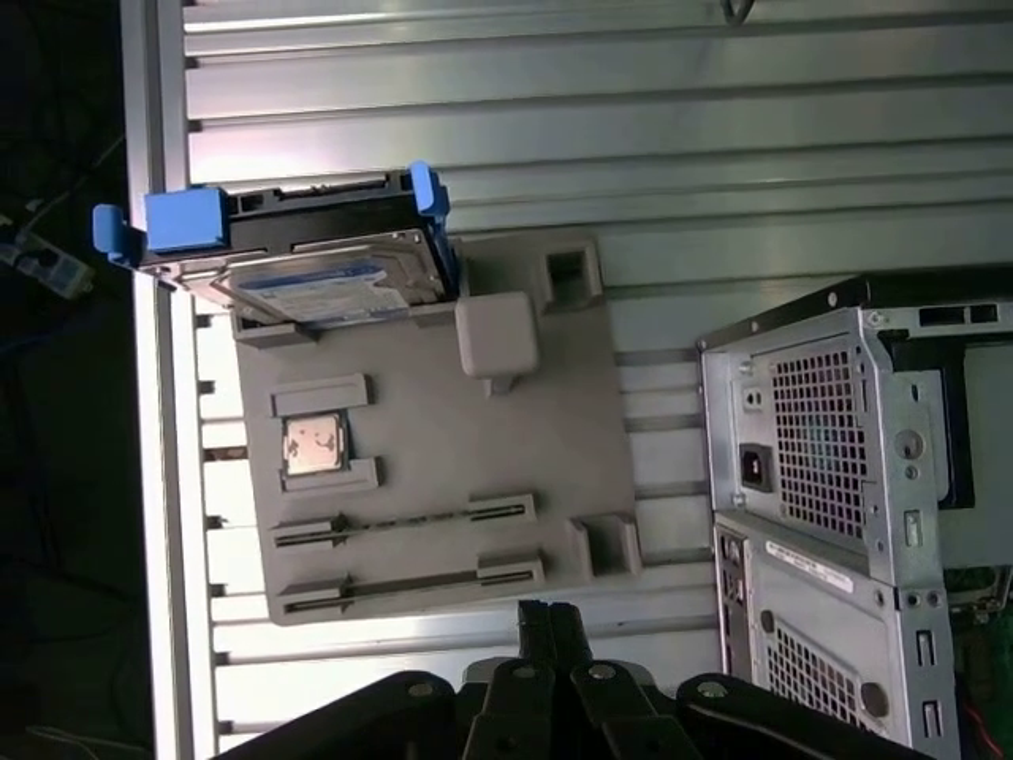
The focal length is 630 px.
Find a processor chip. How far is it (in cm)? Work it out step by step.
Position in the image: (311, 445)
Opposite edges: (284, 448), (343, 440)
Apparent size = sqrt((343 - 284)^2 + (448 - 440)^2) = 60 px
Real size ≈ 3.4 cm
Depth = focal length * real size / apparent size = 630 * 3.4 / 60 = 35.7 cm
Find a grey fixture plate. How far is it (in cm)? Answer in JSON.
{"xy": [426, 429], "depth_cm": 36.3}
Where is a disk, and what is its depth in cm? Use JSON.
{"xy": [307, 273], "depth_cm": 24.5}
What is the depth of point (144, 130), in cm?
37.1
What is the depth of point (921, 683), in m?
0.20
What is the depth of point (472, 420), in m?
0.36
